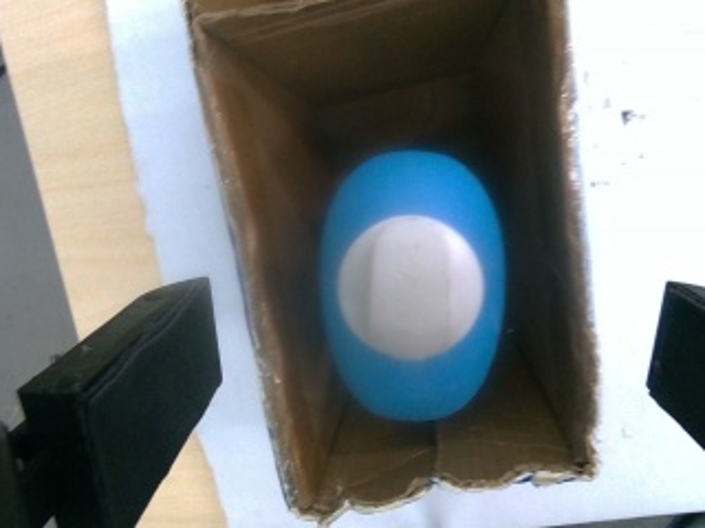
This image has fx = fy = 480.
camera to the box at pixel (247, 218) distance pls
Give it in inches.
5.7 in
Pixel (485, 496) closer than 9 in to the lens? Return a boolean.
false
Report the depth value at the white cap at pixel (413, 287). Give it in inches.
3.9 in
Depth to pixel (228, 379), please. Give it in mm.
336 mm
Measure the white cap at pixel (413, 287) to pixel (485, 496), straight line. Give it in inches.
10.8 in
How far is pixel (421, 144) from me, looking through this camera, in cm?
28.6 cm
